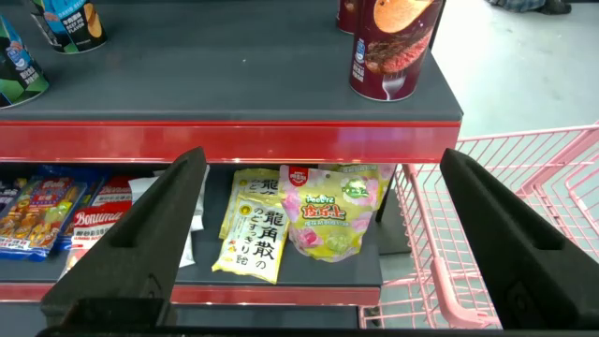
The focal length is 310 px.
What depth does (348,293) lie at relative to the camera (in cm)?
59.7

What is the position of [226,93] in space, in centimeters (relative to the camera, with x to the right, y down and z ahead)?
(-7.0, -7.6, 30.2)

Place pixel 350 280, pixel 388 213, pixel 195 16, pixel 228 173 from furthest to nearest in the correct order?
1. pixel 388 213
2. pixel 228 173
3. pixel 350 280
4. pixel 195 16

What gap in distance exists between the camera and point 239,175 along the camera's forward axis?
750mm

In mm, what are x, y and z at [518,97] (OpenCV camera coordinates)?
(1321, -437, 1826)

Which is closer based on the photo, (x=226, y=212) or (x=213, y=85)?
(x=213, y=85)

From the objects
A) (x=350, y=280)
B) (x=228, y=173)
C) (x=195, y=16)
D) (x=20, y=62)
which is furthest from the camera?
(x=228, y=173)

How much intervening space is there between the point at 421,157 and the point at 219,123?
0.190 metres

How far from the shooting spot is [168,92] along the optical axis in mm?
307

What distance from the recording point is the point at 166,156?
0.293 metres

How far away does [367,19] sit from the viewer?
0.245m

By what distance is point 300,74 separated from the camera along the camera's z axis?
1.061 feet

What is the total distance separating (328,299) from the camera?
23.87 inches

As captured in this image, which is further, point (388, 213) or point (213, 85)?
point (388, 213)

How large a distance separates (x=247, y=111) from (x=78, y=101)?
6.74 inches

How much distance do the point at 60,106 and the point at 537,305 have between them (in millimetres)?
374

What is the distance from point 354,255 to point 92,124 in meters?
0.509

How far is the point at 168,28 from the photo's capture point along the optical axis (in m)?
0.415

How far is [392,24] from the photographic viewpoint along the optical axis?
0.238 meters

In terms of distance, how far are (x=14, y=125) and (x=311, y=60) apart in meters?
0.296

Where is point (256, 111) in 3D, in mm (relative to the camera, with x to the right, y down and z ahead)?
(-37, -53, 279)

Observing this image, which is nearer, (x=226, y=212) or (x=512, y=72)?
(x=226, y=212)

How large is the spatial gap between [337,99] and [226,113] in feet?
0.338
